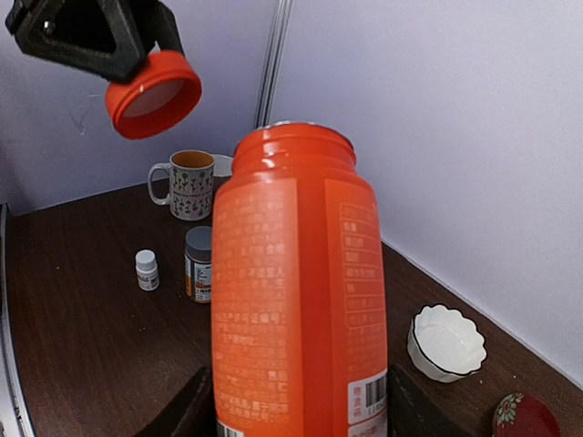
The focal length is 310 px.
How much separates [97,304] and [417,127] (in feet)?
2.154

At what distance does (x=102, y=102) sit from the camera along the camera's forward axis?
1.831ft

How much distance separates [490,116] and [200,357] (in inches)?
24.14

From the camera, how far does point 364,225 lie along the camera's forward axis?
80 mm

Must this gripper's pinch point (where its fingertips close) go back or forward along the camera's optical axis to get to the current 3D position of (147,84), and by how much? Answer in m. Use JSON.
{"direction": "forward", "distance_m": 0.027}

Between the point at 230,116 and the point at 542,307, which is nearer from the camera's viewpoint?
the point at 542,307

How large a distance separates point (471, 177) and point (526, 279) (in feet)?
0.752

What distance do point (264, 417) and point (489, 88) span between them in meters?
0.603

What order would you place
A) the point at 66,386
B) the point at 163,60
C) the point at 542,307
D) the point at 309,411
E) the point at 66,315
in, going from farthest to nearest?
the point at 542,307 > the point at 66,315 > the point at 66,386 > the point at 163,60 > the point at 309,411

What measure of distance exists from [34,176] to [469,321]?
91.8 centimetres

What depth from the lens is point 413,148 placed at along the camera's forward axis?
600 millimetres

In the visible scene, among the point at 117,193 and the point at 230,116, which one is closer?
the point at 117,193

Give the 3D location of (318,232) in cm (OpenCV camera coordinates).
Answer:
(0.5, 0.4, 7.2)

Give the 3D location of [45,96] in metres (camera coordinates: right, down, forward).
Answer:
(-0.513, -0.246, 0.453)

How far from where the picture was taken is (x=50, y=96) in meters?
0.463

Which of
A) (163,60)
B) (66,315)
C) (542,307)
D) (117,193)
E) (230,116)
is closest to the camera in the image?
(163,60)

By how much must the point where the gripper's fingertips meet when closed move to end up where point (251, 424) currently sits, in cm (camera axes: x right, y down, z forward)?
(-1.2, -0.5, -3.1)

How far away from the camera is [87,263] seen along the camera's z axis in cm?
43.3

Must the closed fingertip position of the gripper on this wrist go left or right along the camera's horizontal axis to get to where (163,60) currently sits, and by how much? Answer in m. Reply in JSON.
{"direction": "left", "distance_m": 0.064}

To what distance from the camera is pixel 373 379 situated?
6.9 centimetres

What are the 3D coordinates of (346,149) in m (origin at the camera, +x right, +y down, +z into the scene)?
(0.015, -0.020, 0.092)

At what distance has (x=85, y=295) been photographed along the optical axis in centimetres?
38.1

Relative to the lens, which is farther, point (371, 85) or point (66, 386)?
point (371, 85)

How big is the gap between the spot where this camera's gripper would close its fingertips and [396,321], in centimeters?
43.9

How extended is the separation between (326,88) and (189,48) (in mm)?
350

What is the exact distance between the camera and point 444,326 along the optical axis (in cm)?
46.1

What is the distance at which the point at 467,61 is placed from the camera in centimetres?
46.9
